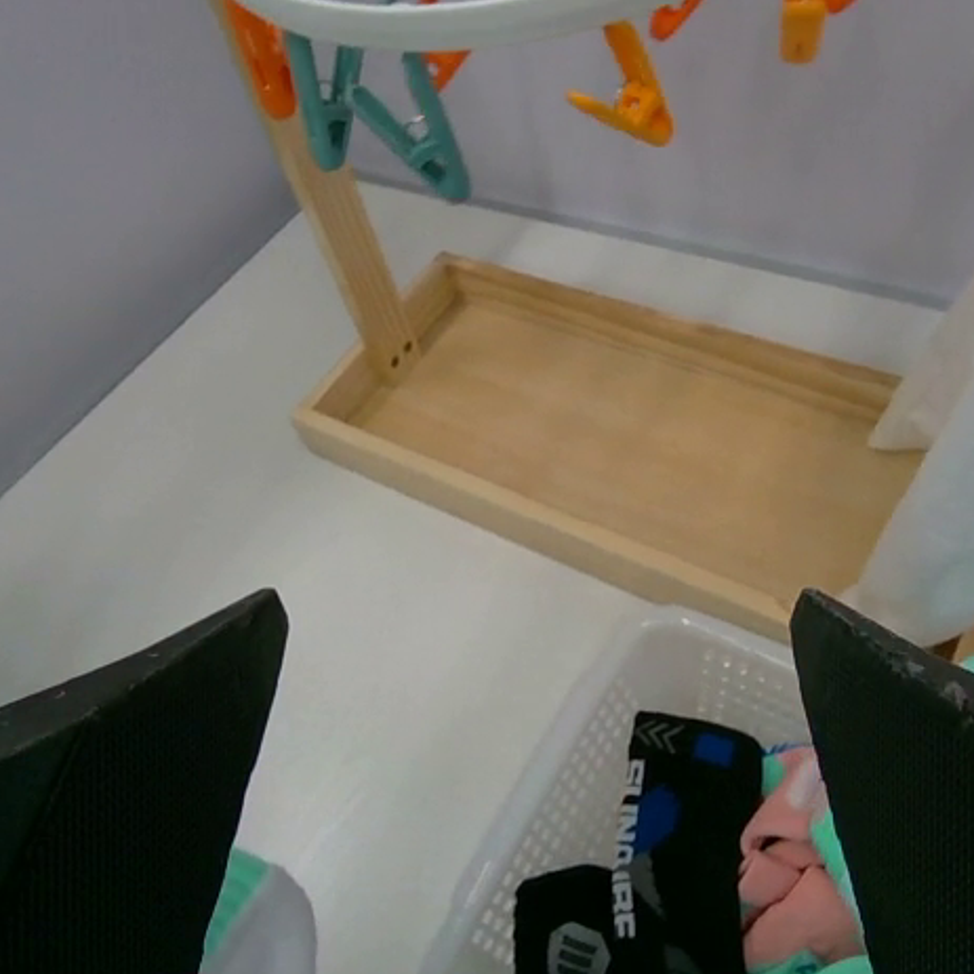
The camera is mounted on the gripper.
left or right to line up w/ the orange clip at x=276, y=83? Tell me briefly.
Going by the photo, left.
Which is closer to the end-of-arm tool, the teal clip at x=329, y=116 or the black sock at x=693, y=783? Tell me briefly.
The teal clip sits closer.
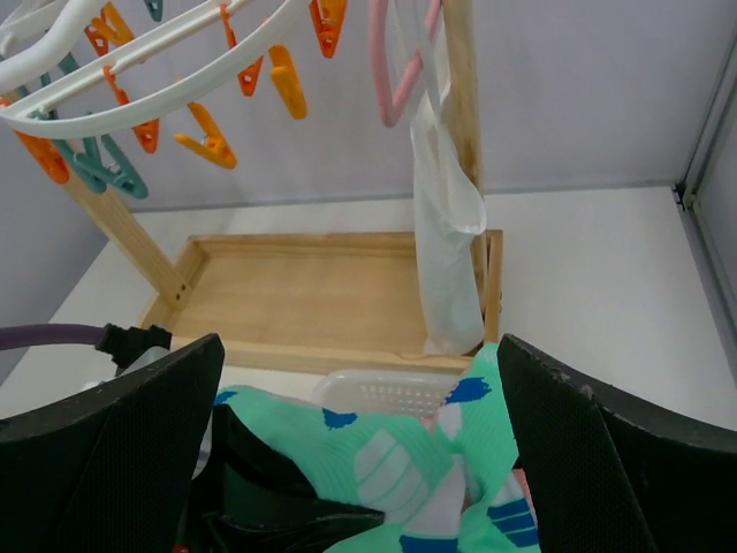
left or right to line up w/ the orange clip at x=213, y=149? Tell me briefly.
Going by the photo, left.
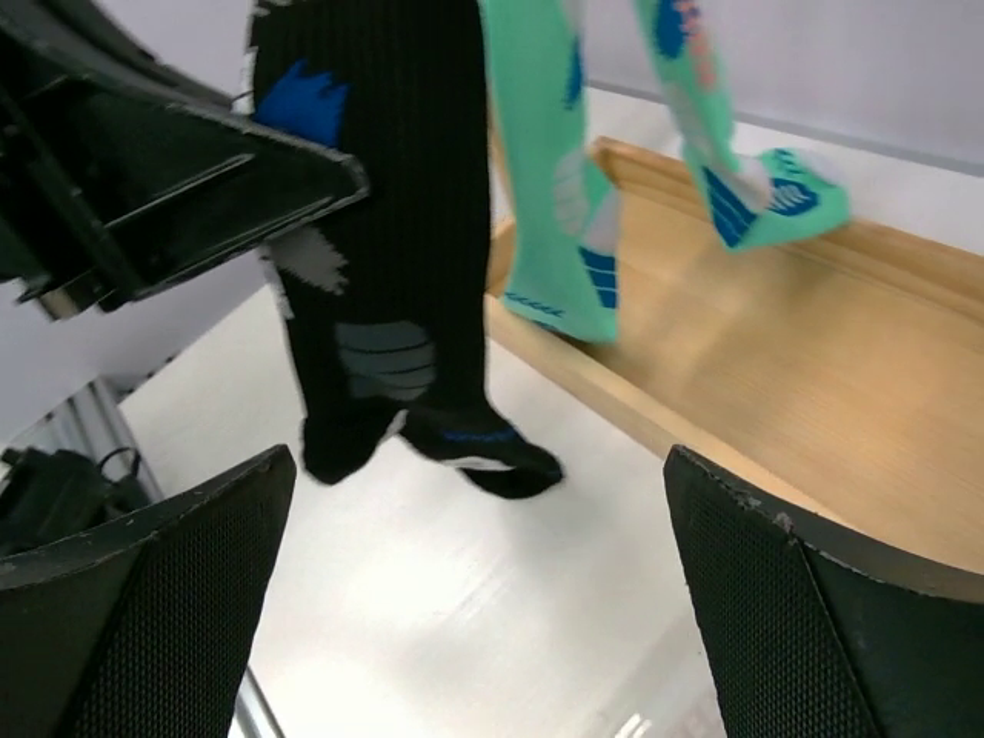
left or right to line up w/ the teal sock at x=561, y=285? Tell me briefly.
Going by the photo, right.
